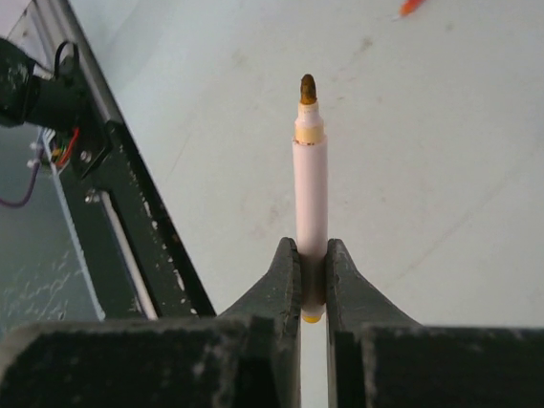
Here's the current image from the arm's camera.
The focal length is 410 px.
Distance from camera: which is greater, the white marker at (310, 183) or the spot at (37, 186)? I think the spot at (37, 186).
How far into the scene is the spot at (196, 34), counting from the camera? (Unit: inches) Somewhere near 19.1 inches.
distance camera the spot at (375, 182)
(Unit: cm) Roughly 32.6 centimeters.
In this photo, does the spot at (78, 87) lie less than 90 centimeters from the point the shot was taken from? yes
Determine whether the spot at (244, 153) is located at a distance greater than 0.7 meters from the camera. no
